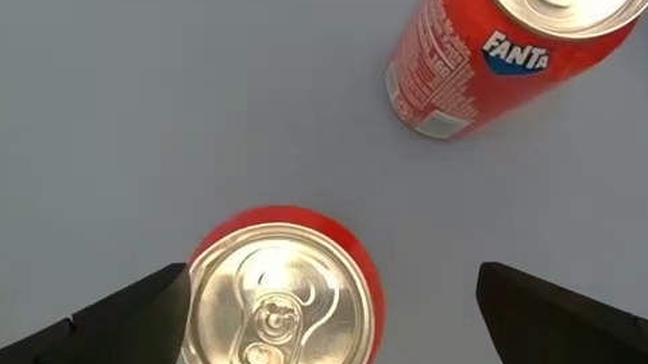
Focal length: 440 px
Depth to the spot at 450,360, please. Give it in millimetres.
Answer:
I'd estimate 256 mm.
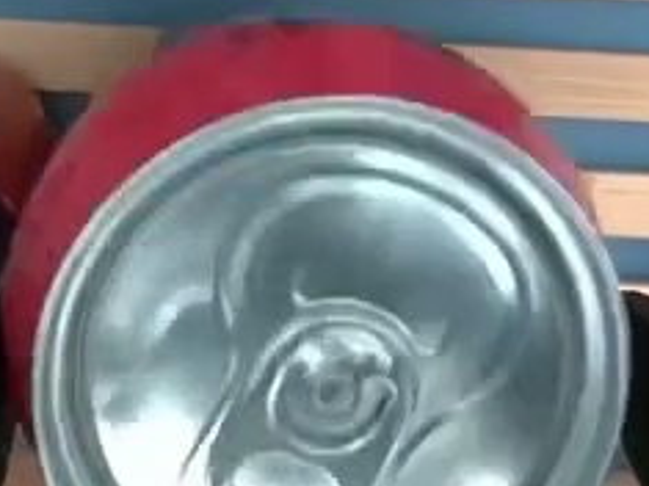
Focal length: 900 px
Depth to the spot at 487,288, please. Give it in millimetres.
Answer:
I'd estimate 86 mm.
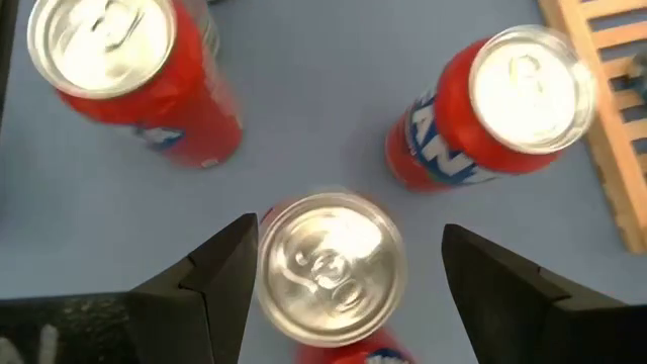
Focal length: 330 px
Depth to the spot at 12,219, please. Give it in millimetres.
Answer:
I'd estimate 221 mm.
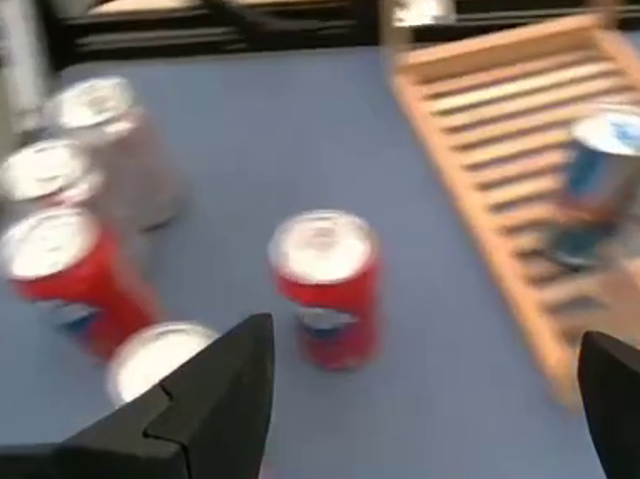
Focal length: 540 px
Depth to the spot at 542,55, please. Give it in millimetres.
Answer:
I'd estimate 589 mm.
